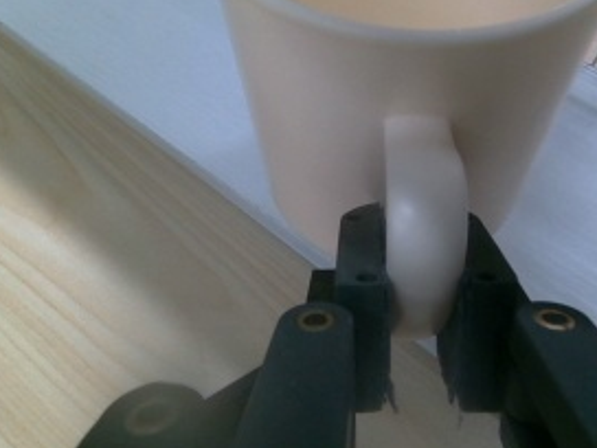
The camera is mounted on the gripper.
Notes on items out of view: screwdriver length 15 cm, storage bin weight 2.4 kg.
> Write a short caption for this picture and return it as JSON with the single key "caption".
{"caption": "A dark robot gripper holding a cream mug by its handle"}
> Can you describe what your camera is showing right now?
A cream-coloured mug fills much of the upper part of the view, with its handle between my dark gripper fingers. Below and behind it are a pale whitish surface and a light wood-grained surface.
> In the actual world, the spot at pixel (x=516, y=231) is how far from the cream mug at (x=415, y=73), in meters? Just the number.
0.112
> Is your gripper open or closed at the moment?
It is closed around the mug's handle.
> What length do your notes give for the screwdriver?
15 cm
